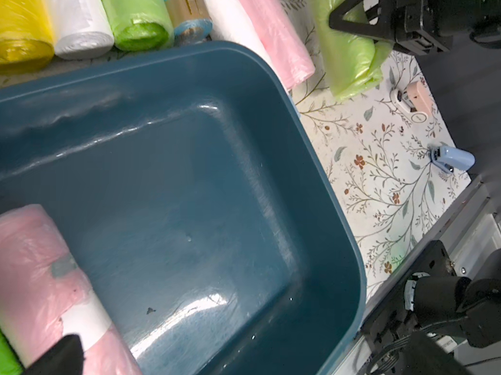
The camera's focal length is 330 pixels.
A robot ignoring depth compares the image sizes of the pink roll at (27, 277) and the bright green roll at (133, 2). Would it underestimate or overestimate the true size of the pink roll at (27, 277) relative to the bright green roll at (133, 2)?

overestimate

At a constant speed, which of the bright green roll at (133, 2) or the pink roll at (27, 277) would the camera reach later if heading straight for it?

the bright green roll

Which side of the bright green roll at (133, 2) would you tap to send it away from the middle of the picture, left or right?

right

